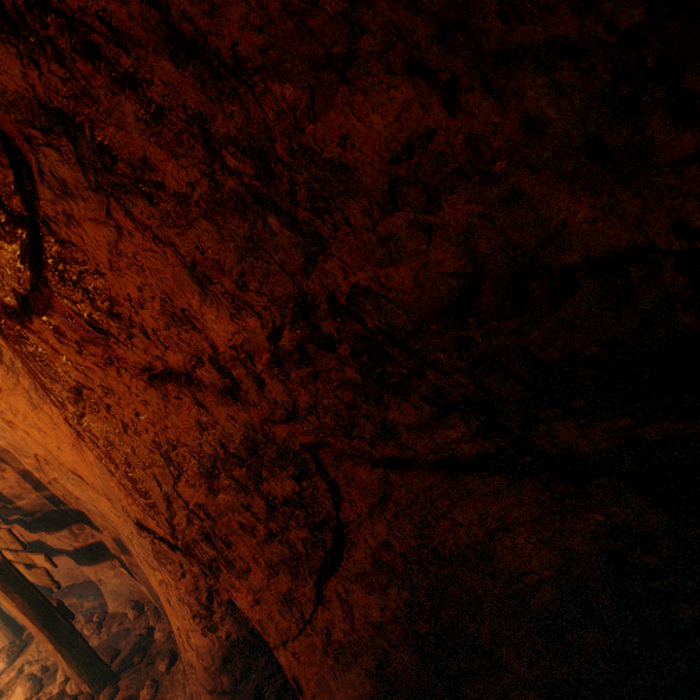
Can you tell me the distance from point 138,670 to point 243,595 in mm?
3224

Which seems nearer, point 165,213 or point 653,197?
point 653,197

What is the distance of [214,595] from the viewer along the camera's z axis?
290 centimetres

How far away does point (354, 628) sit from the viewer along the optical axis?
2.12 m

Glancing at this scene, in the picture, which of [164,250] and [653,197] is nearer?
[653,197]

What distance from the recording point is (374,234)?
3.82 ft

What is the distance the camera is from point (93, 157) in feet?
4.51

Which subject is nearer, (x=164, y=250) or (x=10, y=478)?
(x=164, y=250)

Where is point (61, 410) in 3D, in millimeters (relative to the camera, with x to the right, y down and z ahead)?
(-1638, 345, 2416)

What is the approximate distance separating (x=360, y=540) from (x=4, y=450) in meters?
3.85

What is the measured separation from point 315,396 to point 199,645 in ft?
8.28

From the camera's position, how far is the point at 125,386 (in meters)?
2.05

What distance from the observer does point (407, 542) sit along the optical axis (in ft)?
6.44

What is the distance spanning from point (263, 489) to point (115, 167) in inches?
57.6

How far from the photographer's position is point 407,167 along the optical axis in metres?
1.03

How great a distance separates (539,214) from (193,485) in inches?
78.4

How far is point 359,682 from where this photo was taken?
2120 millimetres

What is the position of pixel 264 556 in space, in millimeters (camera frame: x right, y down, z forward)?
(-447, 1075, 2249)

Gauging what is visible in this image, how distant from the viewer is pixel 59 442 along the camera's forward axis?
116 inches

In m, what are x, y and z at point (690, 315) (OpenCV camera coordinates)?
(0.70, -0.07, 0.97)

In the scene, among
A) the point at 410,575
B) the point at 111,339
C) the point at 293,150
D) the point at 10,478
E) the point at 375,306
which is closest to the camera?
the point at 293,150

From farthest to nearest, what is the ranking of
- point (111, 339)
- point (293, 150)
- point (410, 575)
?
point (410, 575) > point (111, 339) > point (293, 150)

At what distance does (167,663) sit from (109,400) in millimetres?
3457
